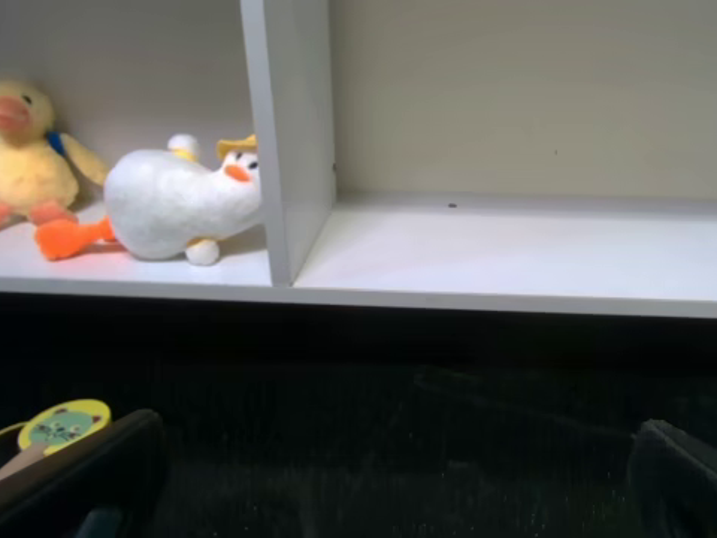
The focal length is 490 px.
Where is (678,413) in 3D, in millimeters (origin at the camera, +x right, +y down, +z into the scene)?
(224, 101, 321)

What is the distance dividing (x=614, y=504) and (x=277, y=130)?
0.962 ft

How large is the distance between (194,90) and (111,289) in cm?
19.5

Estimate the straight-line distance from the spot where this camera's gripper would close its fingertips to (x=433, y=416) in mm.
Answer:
252

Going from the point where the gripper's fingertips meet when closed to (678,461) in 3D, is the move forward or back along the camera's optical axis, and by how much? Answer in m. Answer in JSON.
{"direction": "back", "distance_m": 0.020}

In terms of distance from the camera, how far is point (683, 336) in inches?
15.38

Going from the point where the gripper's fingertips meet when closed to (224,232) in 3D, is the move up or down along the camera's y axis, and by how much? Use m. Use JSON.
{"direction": "up", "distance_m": 0.058}

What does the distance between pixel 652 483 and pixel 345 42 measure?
0.440m

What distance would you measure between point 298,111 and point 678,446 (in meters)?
0.314

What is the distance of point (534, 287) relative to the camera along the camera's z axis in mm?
316

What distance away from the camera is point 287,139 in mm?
321

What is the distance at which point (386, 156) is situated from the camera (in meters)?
0.484

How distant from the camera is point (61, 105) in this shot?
45.9cm

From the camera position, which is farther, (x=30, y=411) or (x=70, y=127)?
(x=70, y=127)

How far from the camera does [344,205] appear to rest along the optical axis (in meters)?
0.473

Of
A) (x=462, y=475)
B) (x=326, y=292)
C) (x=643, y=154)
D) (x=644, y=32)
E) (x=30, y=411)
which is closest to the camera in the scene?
(x=462, y=475)

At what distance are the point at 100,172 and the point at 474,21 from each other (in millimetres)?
355

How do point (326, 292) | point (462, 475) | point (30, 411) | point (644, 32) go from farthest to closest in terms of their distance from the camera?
1. point (644, 32)
2. point (30, 411)
3. point (326, 292)
4. point (462, 475)

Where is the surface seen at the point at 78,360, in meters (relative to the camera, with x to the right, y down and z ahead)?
(-0.230, 0.076, 0.422)

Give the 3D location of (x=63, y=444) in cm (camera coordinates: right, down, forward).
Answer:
(-17.4, 10.4, 30.3)

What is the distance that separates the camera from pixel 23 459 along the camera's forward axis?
298 mm

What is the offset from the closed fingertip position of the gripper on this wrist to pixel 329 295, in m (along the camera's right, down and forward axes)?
(-0.027, -0.014, 0.234)

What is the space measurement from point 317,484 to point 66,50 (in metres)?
0.415

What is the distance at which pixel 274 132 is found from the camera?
0.293m

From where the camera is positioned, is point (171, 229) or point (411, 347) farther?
point (411, 347)

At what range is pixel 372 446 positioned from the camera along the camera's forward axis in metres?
0.315

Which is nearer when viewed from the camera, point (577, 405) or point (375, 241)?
point (577, 405)
